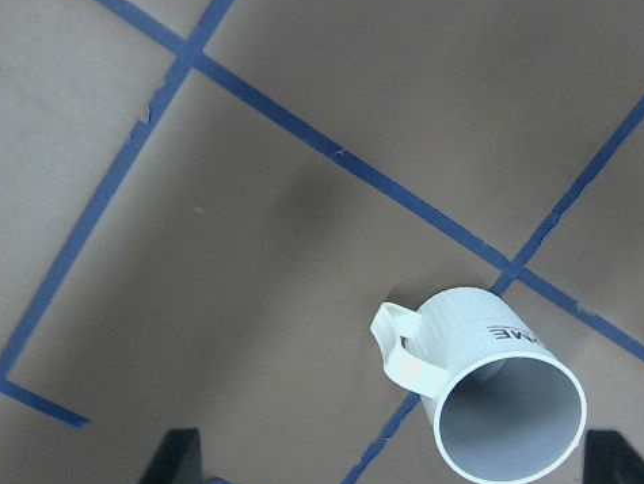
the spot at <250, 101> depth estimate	0.406 m
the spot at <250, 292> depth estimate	0.440 m
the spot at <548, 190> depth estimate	0.438 m
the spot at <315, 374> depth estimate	0.460 m
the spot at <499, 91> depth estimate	0.417 m
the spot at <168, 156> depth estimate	0.412 m
